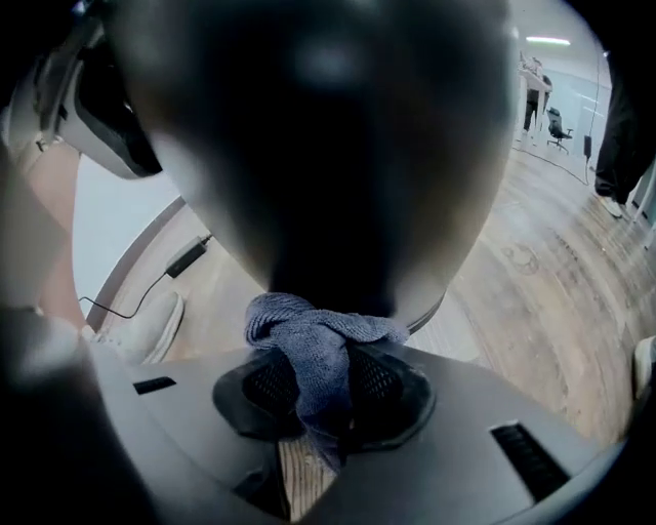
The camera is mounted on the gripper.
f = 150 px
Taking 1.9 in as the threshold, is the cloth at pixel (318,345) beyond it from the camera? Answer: Yes.
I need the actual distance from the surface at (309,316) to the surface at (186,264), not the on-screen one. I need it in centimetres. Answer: 39.9
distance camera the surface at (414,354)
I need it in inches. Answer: 2.5
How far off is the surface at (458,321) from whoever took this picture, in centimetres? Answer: 11.9
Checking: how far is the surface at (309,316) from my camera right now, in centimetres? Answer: 7.6
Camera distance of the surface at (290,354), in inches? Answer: 2.8
